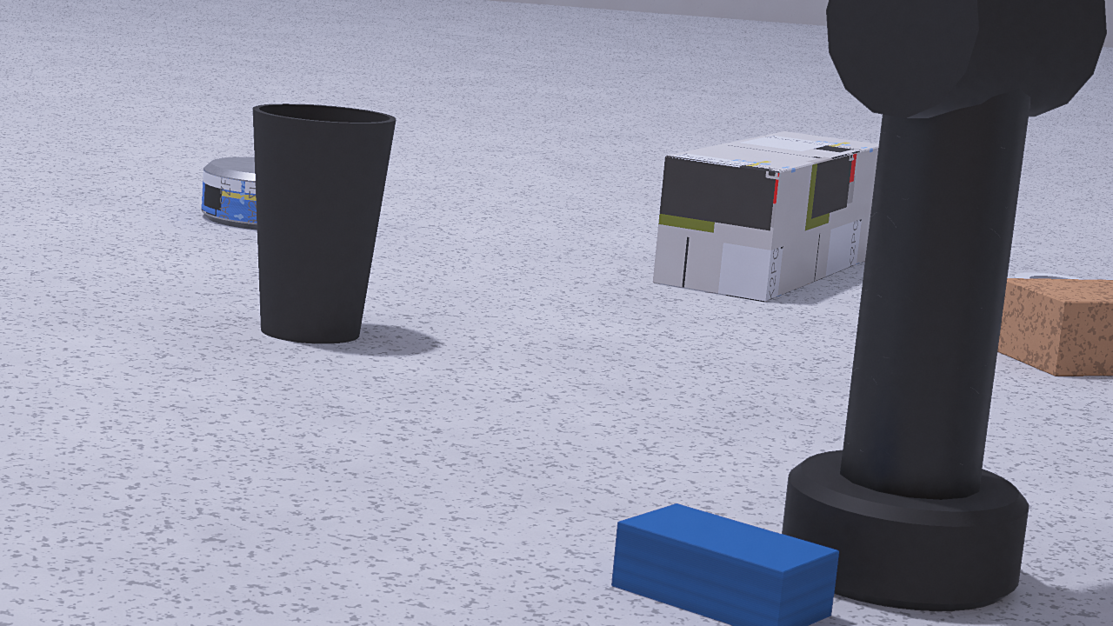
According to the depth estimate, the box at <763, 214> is 48.5 inches from the camera.
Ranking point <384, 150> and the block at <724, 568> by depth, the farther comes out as point <384, 150>.
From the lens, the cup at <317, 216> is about 39.9 inches away.
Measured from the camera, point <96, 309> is 41.8 inches away.
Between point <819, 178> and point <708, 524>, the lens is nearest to point <708, 524>.
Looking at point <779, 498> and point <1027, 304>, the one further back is point <1027, 304>.
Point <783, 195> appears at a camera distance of 48.7 inches.
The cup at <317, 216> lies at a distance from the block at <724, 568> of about 15.3 inches.
